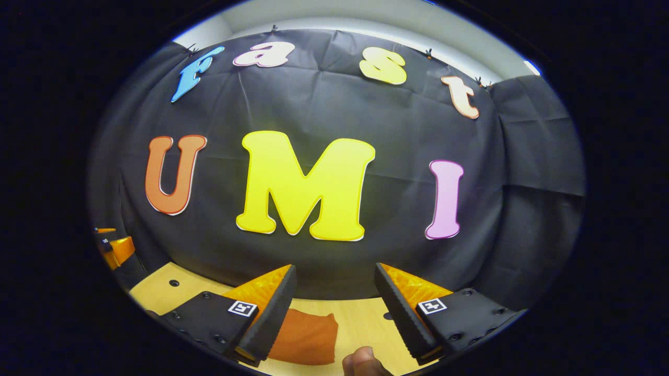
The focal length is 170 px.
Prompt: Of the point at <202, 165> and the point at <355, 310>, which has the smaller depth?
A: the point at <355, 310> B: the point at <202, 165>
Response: B

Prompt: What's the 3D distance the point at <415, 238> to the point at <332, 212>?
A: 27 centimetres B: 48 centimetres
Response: A

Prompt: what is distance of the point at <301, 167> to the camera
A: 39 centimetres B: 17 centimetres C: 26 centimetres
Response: A

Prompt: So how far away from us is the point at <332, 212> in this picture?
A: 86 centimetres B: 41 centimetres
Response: B

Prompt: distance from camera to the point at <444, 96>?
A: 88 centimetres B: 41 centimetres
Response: B

